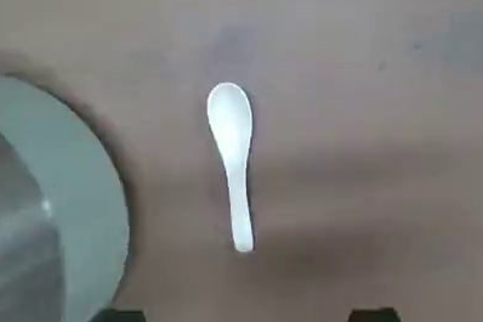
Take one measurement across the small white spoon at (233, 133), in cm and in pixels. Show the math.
Actual size ≈ 12.4 cm
Endpoints: (223, 83), (252, 225)
Size in pixels = √((252 - 223)² + (225 - 83)²) = 145 px
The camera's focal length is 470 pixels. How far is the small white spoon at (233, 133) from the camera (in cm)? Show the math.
Distance from the camera = focal length · actual size / size in pixels = 470 · 12.4 / 145 = 40.2 cm
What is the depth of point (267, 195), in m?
0.41
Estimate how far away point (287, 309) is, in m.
0.42
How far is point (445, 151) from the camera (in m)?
0.40
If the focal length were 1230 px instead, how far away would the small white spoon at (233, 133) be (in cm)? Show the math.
Distance from the camera = focal length · actual size / size in pixels = 1230 · 12.4 / 145 = 105.2 cm
